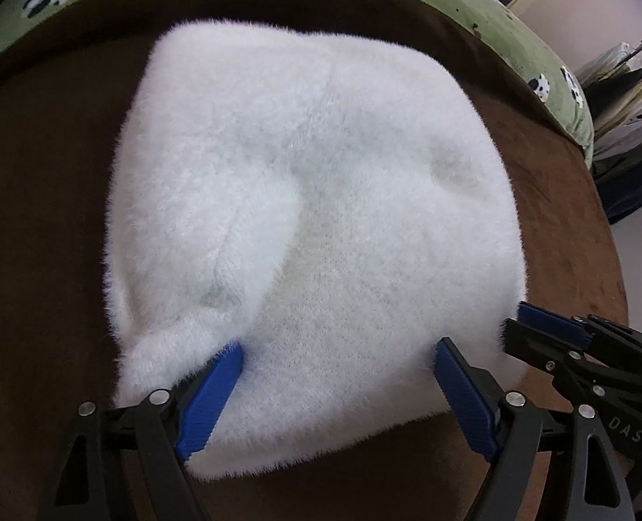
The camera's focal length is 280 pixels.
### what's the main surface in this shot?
It's a brown, soft-looking fabric surface.

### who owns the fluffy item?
Can't tell who owns it from the photo.

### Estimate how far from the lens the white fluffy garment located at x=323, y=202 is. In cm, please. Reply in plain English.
It's 11.7 centimeters away.

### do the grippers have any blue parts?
yes, blue pads

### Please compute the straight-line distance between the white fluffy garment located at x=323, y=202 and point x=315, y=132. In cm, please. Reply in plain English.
Close to 3.3 centimeters.

